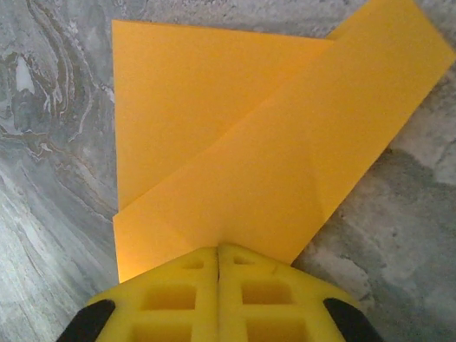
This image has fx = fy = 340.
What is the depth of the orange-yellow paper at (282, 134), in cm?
7.5
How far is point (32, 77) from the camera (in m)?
0.161
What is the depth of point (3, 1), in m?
0.169
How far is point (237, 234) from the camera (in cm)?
8.5
